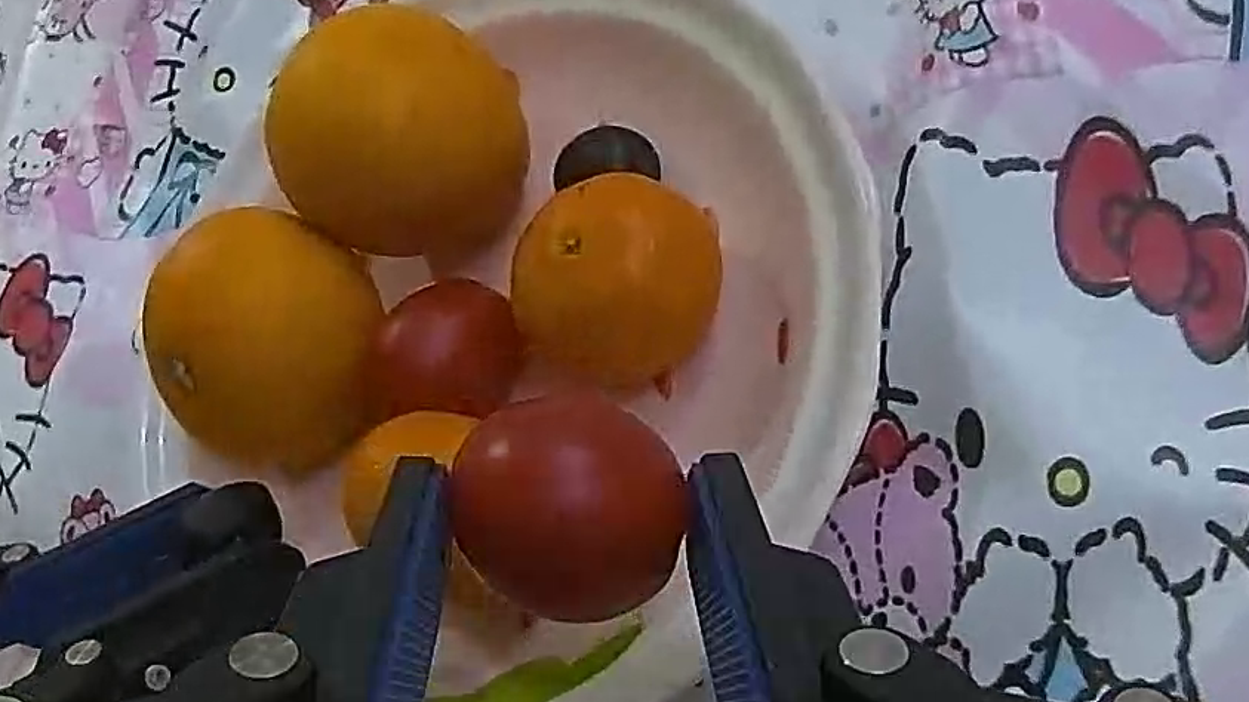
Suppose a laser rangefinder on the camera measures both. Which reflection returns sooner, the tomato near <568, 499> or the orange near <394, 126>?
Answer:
the tomato
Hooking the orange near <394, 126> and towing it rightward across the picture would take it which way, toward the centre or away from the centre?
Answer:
toward the centre
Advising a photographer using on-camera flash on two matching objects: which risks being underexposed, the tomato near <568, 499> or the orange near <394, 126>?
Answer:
the orange
